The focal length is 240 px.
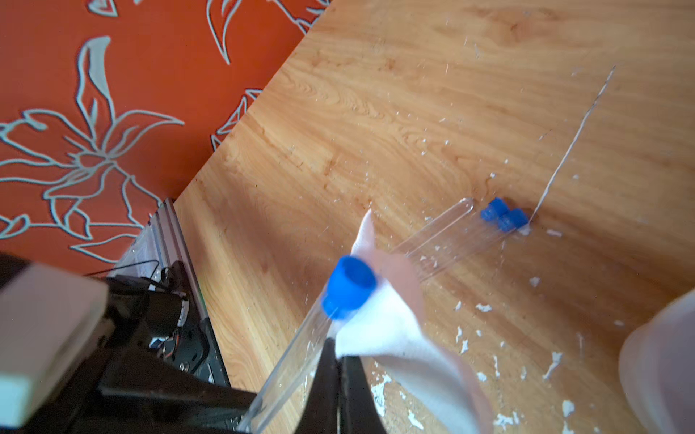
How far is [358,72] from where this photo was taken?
420mm

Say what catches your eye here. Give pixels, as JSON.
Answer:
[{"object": "tissue", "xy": [383, 331]}]

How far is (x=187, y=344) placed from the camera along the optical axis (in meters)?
0.361

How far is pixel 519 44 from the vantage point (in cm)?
29.2

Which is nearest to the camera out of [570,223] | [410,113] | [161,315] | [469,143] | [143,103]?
[570,223]

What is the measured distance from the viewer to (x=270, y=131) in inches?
19.29

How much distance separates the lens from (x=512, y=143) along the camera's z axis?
0.253 metres

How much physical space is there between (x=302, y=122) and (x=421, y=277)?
1.082ft

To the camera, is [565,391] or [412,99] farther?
[412,99]

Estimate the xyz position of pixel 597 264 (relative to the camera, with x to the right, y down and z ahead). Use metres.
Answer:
(0.201, 0.038, 0.189)

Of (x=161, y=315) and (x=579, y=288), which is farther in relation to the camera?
(x=161, y=315)

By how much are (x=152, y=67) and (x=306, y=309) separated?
534mm

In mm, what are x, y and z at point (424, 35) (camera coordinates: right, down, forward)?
(131, -255, 377)

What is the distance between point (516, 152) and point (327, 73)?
13.87 inches

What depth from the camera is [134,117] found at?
0.502 metres

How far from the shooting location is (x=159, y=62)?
1.589ft

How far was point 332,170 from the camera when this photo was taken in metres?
0.365

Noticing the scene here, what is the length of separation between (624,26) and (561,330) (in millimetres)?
288
